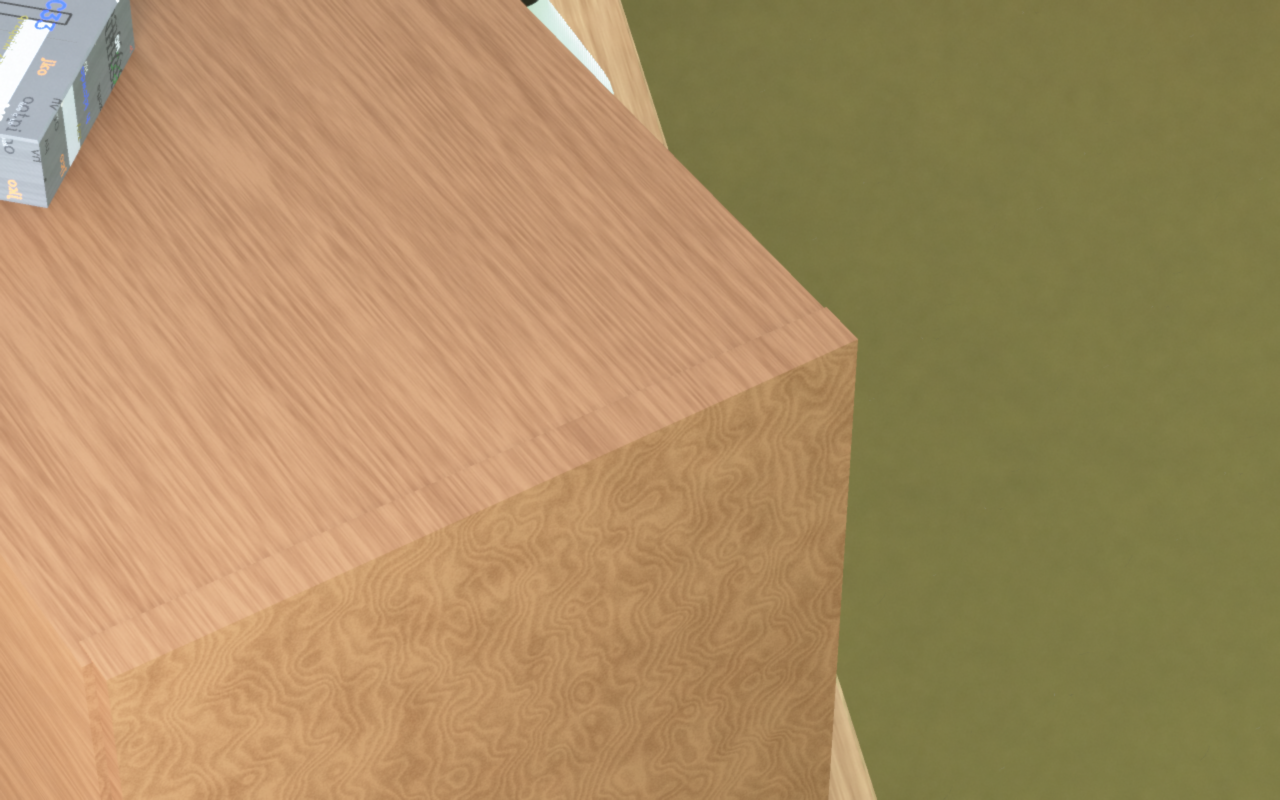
Input: which of the spot at pixel <317, 196> and the spot at pixel <1171, 181> does the camera see from farther away
Output: spot at pixel <1171, 181>
Input: Seen from the camera, which is farther off, the spot at pixel <747, 209> or the spot at pixel <292, 713>?
Output: spot at pixel <747, 209>
Input: Of the spot at pixel <727, 205> and the spot at pixel <659, 283>, which has the smaller depth?
Output: spot at pixel <659, 283>
Input: What's the depth of the spot at pixel <638, 344> in this frame, in feet?
Output: 3.9
Input: Estimate, in the real 3D scene, the distance from the spot at pixel <659, 283> to the spot at pixel <292, 713>. Answer in feet.
Output: 0.6
